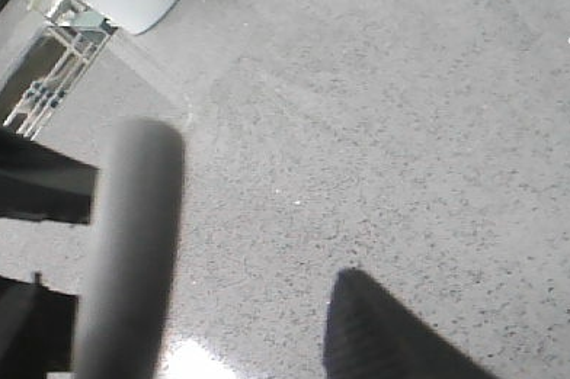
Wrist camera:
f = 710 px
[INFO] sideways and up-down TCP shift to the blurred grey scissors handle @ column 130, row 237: left 0.008 m, up 0.032 m
